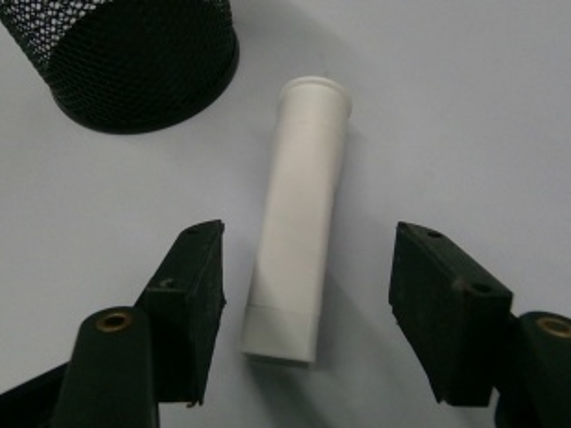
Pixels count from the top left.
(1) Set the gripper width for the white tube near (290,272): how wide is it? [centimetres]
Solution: Best guess: 1.8 centimetres.
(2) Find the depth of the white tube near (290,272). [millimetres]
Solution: About 107 millimetres.
